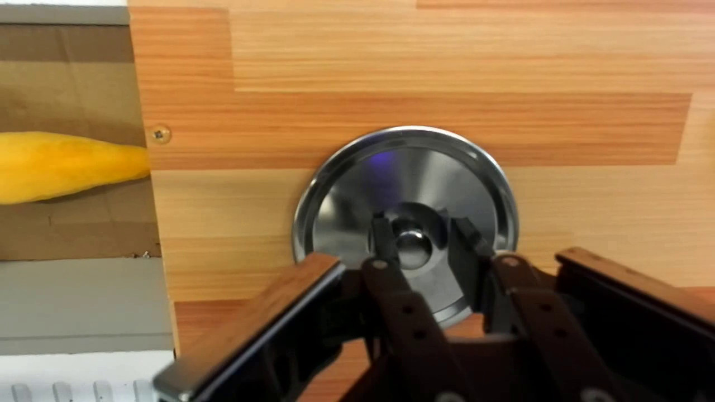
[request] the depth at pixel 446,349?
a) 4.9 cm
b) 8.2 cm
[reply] b) 8.2 cm
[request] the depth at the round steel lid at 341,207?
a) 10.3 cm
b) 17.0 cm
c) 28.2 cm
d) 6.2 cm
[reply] b) 17.0 cm
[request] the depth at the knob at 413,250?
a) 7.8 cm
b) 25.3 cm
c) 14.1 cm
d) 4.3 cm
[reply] c) 14.1 cm
